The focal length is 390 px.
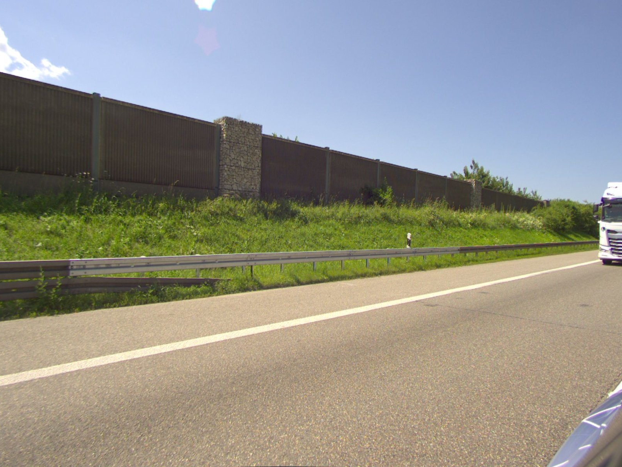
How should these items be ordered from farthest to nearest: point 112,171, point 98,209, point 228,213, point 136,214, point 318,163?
point 318,163, point 228,213, point 112,171, point 136,214, point 98,209

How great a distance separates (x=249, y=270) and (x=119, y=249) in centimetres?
375

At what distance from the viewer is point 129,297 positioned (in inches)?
296

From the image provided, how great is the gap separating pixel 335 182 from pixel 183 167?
951 cm

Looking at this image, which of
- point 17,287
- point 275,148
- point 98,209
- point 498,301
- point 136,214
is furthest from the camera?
point 275,148

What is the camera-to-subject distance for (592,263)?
18780 mm

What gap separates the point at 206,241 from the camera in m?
13.3

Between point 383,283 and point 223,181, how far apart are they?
8781mm

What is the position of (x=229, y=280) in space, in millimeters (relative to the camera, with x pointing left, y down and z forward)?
(2028, 1115, 9499)

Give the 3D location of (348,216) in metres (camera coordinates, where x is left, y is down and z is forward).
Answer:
(-1.88, -0.82, 19.95)

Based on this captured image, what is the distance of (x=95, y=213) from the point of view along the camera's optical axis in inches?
450

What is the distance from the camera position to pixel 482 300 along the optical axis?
8495 millimetres

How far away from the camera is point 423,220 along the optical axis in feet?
82.1

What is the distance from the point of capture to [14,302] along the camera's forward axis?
626cm

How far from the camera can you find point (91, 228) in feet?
35.6

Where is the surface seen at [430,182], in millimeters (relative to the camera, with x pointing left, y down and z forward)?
(-9102, -3766, 30241)

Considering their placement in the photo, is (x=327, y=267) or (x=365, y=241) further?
(x=365, y=241)

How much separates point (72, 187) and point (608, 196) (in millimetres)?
23000

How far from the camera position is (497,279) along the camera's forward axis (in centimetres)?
1226

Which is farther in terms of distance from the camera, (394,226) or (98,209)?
(394,226)

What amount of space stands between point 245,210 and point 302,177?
5258 mm

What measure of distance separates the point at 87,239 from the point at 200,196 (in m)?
5.94
